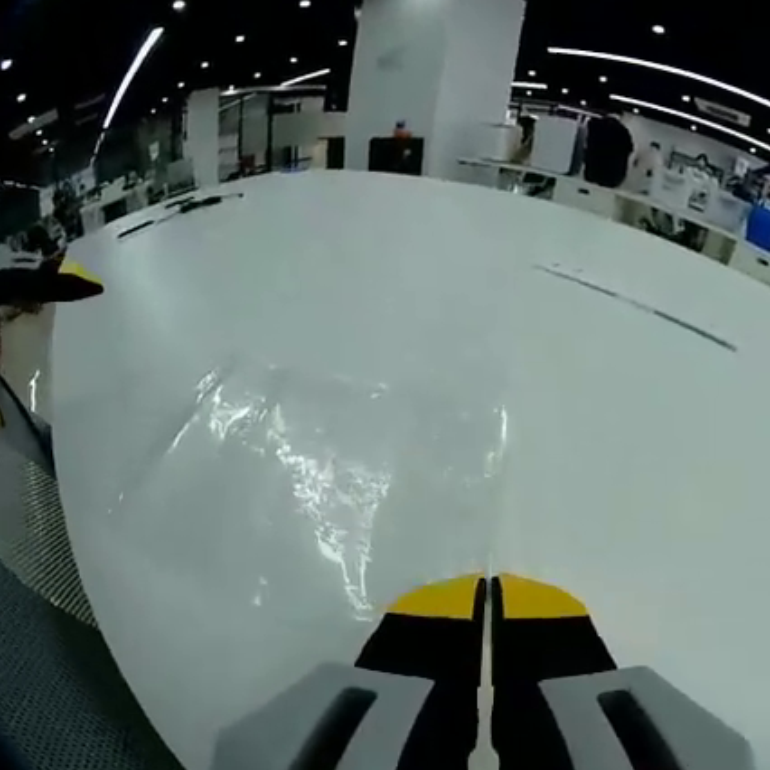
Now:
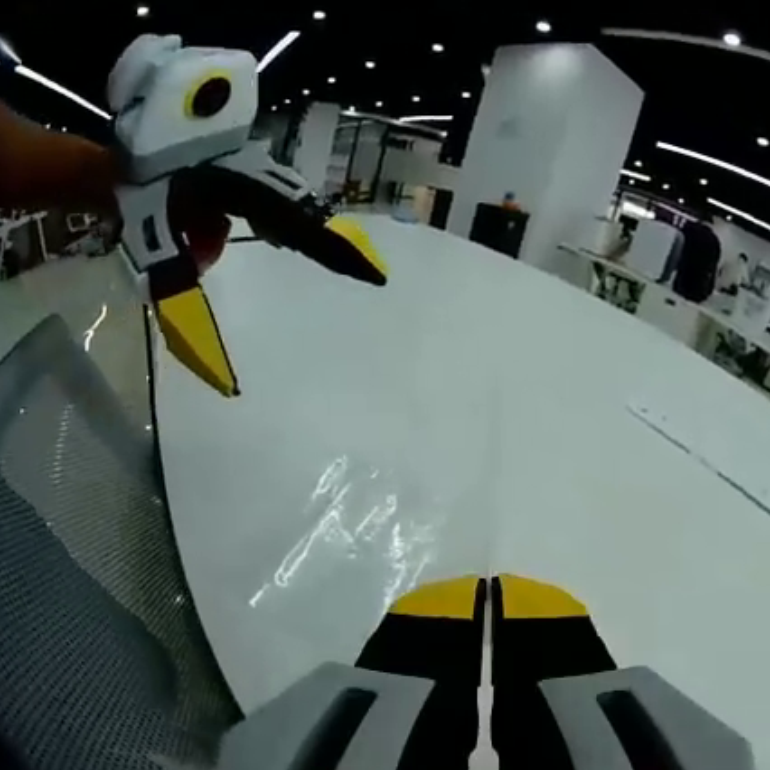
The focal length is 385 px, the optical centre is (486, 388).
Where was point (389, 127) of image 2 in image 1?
[272, 95]
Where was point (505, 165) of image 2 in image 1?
[390, 97]
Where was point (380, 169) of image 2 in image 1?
[271, 138]
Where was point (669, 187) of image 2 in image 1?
[568, 91]
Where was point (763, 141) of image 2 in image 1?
[659, 29]
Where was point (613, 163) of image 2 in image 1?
[504, 74]
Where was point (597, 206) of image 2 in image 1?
[493, 117]
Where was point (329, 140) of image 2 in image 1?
[215, 124]
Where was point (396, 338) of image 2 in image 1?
[276, 257]
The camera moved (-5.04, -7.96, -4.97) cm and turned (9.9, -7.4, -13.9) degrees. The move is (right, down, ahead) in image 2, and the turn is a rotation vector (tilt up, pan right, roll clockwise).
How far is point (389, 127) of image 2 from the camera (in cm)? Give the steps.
Same point in image 1: (272, 95)
Lens distortion: too large to triangulate
Depth: about 437.6 cm
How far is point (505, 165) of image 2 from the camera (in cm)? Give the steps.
Same point in image 1: (390, 97)
Lens distortion: too large to triangulate
Depth: about 242.1 cm
